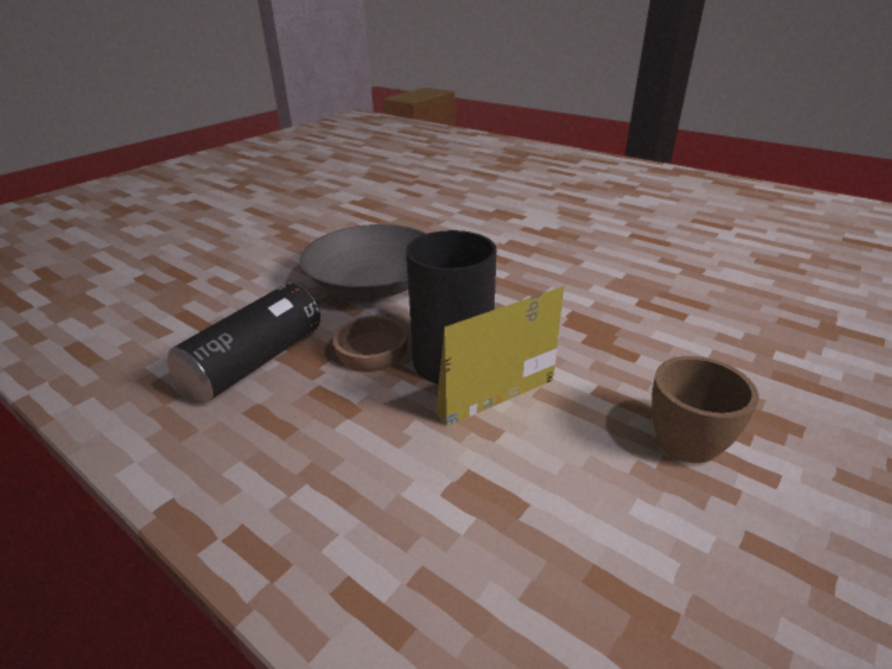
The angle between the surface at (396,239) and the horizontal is 52 deg.
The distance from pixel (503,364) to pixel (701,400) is 154 millimetres.
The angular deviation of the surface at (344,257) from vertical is 52 deg.
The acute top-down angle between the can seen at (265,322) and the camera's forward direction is 34 deg.
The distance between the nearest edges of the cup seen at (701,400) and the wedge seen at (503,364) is 84 millimetres.
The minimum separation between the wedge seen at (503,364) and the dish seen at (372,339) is 73 millimetres.
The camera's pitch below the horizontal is 34 deg.
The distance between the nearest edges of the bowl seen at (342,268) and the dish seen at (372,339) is 30 millimetres.
